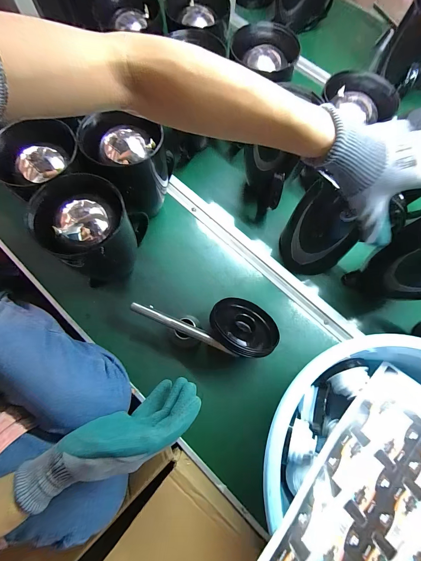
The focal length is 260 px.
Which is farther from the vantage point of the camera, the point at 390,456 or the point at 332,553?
the point at 390,456

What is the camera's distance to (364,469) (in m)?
0.351

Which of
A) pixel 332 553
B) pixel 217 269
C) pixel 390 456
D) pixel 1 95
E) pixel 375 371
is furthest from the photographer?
pixel 217 269

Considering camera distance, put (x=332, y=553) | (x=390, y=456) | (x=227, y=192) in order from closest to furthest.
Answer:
(x=332, y=553), (x=390, y=456), (x=227, y=192)

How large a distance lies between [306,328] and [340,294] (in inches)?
4.77

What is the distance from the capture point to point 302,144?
0.257 meters

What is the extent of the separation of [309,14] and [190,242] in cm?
79.8

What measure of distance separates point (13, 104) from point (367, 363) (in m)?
0.533

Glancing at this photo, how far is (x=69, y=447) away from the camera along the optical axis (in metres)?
0.260

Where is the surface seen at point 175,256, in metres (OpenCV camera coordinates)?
(-0.074, -0.049, 0.536)

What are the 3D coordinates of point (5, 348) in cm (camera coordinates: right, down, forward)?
(-30.5, 10.1, 38.1)

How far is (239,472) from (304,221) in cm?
44.8

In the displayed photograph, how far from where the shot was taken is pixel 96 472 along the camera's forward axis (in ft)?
0.837

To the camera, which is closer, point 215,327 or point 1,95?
point 1,95

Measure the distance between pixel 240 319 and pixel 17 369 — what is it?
13.76 inches

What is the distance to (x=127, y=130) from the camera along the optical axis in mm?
418

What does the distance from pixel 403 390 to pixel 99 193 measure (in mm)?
558

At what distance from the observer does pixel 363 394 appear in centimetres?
40.3

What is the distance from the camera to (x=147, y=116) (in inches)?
10.56

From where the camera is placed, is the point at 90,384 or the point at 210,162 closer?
the point at 90,384

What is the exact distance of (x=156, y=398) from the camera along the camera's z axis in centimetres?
35.6

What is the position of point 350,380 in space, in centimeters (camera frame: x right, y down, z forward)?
(22.5, 16.1, 41.3)

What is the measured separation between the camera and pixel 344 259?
0.532m
